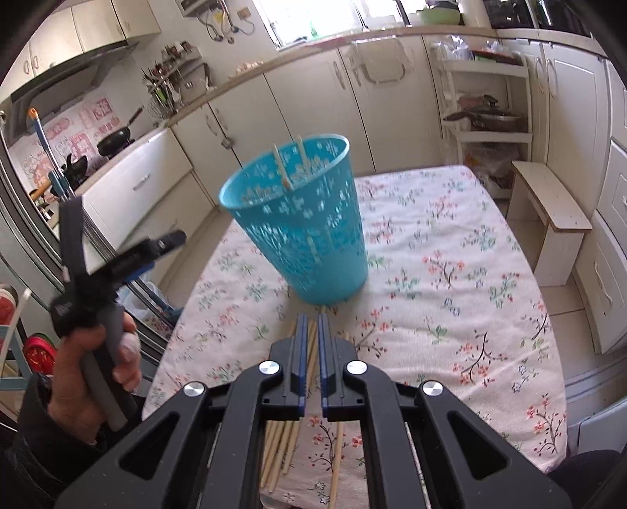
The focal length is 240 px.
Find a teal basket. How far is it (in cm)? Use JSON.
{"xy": [308, 230], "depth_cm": 19.3}
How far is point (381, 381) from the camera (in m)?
0.073
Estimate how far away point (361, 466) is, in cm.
14.1
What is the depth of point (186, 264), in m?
1.320
